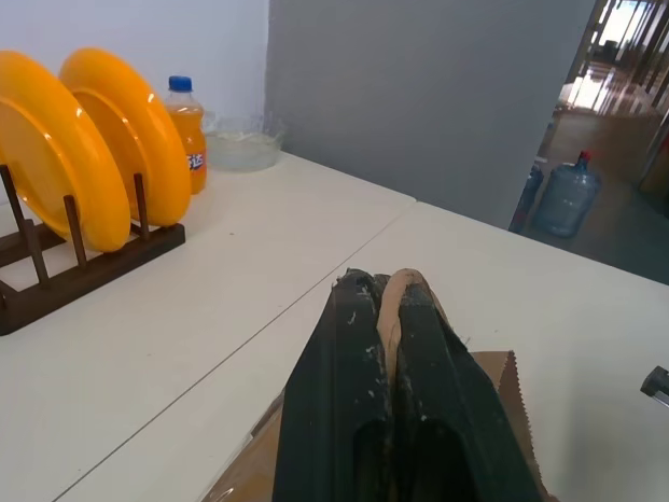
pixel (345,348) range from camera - 6.5cm
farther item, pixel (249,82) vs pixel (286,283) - Pixel (249,82)
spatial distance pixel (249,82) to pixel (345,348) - 85.2cm
